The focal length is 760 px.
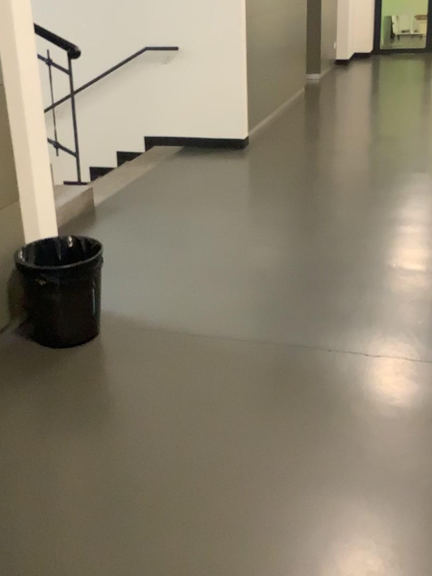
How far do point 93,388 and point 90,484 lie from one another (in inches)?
23.2

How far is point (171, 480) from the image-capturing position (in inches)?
95.0

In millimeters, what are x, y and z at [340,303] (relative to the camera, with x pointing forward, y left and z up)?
(3578, -586, -72)

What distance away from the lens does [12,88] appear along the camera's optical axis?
10.3ft

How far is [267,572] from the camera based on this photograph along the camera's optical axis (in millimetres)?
2040

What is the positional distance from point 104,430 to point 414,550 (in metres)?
1.11

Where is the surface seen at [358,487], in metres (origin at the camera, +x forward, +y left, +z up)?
(2.34, -0.43, -0.60)

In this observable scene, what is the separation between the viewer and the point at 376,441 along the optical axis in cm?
256

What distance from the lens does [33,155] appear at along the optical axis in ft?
10.8

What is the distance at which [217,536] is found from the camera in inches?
85.4

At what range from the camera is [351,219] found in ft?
15.3

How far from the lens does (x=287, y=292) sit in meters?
3.72

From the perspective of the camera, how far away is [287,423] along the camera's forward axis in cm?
268

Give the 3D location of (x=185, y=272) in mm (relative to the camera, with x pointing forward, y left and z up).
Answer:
(4007, 161, 85)

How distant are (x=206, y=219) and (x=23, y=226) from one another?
5.38ft
